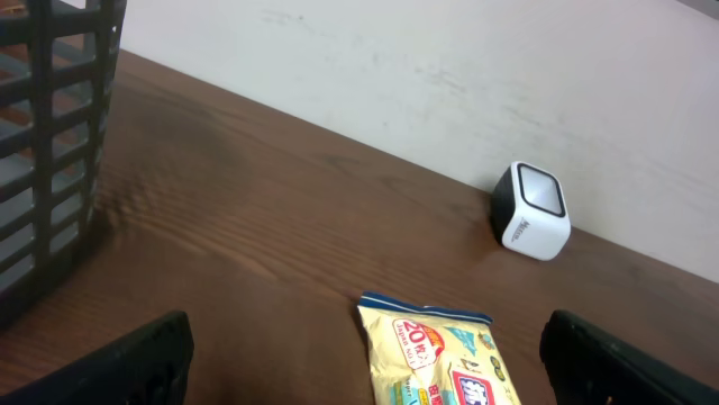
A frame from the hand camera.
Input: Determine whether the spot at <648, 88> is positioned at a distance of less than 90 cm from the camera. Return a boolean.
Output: True
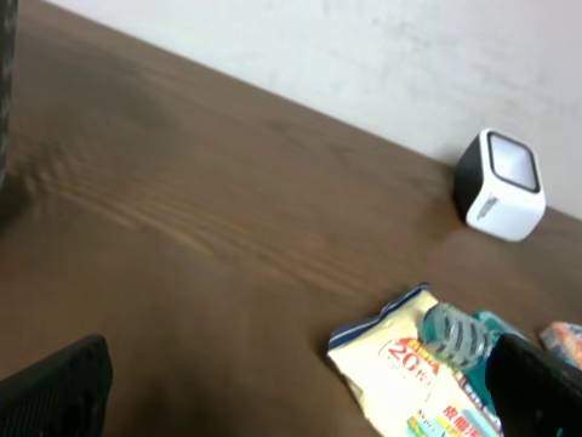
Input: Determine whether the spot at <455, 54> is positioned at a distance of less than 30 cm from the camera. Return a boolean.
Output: False
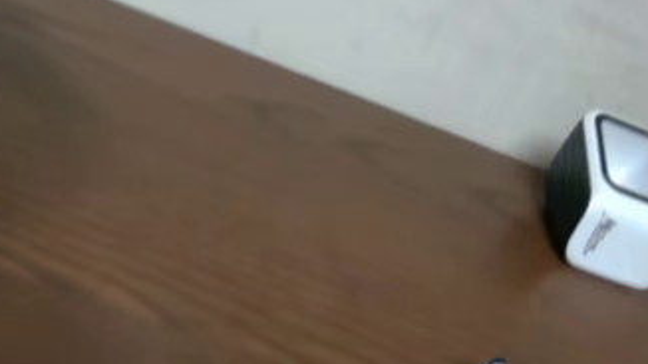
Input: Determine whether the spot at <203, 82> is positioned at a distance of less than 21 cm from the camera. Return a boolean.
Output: False
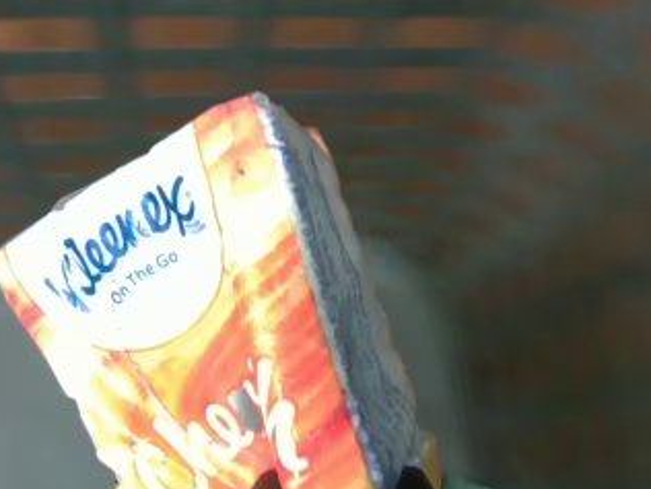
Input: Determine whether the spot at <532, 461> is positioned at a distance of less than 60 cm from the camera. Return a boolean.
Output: True
